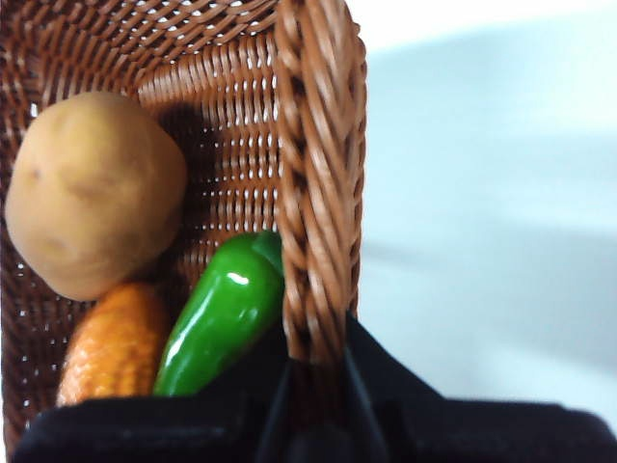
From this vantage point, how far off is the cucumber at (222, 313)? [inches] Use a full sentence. As far as I can tell, the cucumber at (222, 313) is 5.2 inches from the camera.
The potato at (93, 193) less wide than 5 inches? Yes
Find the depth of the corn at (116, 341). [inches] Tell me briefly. The corn at (116, 341) sits 6.7 inches from the camera.
